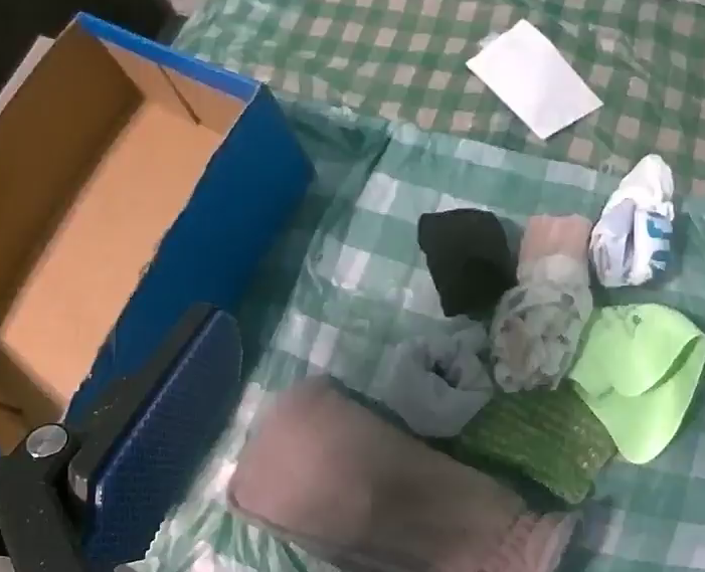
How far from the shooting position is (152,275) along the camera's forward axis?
0.353 m

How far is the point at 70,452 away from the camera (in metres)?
0.081

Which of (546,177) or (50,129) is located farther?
(50,129)

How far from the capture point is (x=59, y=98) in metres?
0.481

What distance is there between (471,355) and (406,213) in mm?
125

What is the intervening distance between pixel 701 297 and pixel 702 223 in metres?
0.055

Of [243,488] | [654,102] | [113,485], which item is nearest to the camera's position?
[113,485]

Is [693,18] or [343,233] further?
[693,18]

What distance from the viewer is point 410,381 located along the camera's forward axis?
35.3 cm

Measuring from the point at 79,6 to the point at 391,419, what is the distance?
3.621 ft

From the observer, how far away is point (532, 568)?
288 mm

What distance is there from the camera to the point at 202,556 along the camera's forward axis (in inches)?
15.51

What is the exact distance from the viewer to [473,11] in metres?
0.888

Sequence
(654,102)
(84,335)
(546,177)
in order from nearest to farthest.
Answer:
(546,177)
(84,335)
(654,102)

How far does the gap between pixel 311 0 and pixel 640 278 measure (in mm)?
847

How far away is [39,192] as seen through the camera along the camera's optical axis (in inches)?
20.00

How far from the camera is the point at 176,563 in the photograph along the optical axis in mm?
397

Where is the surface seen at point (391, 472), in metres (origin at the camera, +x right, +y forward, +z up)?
(0.018, 0.351, -0.109)

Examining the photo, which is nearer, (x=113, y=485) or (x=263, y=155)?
(x=113, y=485)

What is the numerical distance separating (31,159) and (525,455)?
0.450 meters

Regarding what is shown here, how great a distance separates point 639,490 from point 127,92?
525 millimetres

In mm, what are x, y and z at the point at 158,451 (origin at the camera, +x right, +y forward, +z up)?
(-30, 91, -26)

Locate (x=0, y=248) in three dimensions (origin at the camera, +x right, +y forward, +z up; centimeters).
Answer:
(-31.9, 49.5, 1.3)
